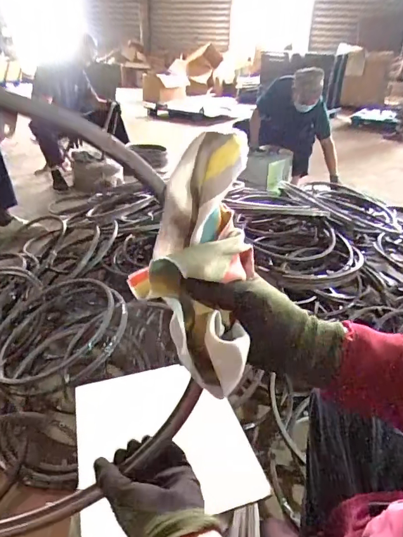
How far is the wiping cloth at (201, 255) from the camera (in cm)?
31.3
